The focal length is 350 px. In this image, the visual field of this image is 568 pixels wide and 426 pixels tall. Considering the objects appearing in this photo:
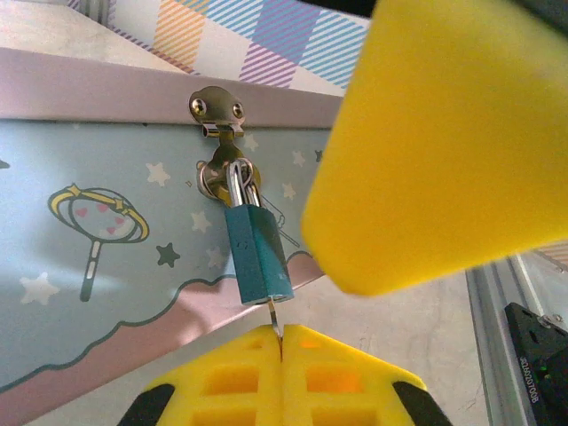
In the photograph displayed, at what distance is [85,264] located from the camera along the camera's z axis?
85mm

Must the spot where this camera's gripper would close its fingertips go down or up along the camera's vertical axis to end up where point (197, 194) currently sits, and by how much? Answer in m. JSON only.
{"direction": "up", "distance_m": 0.041}

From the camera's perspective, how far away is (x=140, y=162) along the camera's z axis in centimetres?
10.4

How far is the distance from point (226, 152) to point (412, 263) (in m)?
0.09

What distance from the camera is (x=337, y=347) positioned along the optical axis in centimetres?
7.7

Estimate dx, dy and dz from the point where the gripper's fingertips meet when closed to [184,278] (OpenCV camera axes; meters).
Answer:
(-0.028, -0.017, 0.006)

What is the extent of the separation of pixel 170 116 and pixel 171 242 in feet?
0.14

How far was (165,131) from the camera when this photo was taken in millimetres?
113

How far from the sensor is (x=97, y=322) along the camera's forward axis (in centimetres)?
8.3

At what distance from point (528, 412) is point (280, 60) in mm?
530

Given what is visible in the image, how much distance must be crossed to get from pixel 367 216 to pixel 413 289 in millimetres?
307

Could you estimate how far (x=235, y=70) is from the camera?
0.59 m

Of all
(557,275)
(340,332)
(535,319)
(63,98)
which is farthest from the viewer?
(557,275)

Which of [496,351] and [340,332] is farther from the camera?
[496,351]

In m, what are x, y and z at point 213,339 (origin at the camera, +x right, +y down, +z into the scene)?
(-0.038, 0.073, 0.202)

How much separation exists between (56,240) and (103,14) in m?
0.70

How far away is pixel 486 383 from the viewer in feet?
0.86

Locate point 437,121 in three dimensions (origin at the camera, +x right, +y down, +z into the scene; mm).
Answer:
(17, -10, 36)

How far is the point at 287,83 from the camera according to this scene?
571 millimetres

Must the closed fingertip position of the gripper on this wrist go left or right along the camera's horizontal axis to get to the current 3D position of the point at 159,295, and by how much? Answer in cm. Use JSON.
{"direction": "left", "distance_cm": 3.3}

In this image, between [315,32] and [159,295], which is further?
[315,32]

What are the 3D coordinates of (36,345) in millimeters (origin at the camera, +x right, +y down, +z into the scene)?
(-53, 29, 76)

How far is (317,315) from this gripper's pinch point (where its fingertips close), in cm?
16.1

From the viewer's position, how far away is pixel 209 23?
0.58m

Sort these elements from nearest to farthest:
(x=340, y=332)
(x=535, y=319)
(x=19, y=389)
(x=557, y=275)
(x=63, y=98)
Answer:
(x=19, y=389) → (x=63, y=98) → (x=340, y=332) → (x=535, y=319) → (x=557, y=275)

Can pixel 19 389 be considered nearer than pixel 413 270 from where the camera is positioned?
No

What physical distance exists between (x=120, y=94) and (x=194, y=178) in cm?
3.4
